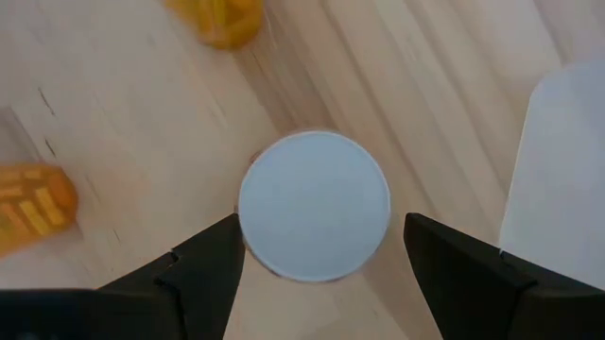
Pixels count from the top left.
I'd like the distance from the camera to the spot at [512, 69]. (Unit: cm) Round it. About 15cm
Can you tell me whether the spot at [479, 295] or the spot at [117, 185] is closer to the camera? The spot at [479, 295]
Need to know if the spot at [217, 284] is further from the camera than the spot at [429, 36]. No
